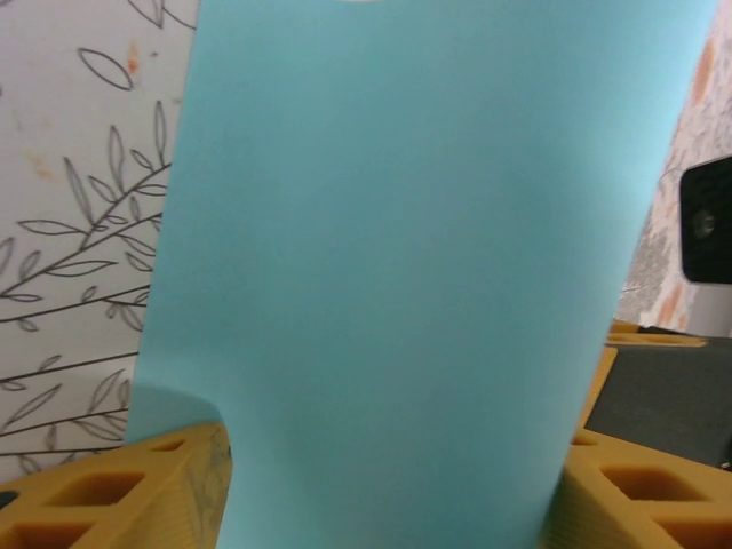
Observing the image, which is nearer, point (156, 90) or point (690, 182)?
point (156, 90)

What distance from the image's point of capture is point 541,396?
0.220 ft

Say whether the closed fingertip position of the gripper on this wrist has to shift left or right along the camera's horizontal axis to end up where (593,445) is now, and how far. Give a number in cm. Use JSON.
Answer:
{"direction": "right", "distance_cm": 3.8}

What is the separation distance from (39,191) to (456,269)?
2.42 inches

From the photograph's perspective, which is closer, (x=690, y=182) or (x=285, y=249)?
(x=285, y=249)

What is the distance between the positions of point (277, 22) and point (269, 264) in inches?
1.57

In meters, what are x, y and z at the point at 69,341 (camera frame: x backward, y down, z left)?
(-0.070, 0.010, 0.046)

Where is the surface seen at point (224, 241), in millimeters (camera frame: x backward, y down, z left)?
(-78, -6, 24)

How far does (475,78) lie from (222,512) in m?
0.09

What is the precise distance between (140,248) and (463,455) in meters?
0.06

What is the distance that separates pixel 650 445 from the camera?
10.2 cm

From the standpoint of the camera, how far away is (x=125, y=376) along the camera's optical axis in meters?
0.08

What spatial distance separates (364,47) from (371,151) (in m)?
0.02

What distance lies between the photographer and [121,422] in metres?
0.08

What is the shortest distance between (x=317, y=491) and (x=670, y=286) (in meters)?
0.42

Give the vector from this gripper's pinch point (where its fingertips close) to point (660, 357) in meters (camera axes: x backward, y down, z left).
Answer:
(-0.008, -0.016, -0.066)

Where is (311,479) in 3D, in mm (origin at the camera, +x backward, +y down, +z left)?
(-81, 37, 9)

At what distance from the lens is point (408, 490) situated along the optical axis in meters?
0.07

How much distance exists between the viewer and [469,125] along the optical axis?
0.07 m

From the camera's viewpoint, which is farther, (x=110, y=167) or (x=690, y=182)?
(x=690, y=182)

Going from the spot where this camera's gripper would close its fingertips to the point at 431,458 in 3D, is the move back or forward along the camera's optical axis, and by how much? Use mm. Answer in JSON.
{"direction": "back", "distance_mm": 23}

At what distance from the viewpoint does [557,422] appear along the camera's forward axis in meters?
0.07

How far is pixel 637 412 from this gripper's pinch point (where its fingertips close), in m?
0.06

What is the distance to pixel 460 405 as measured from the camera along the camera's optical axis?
69 millimetres

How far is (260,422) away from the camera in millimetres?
84
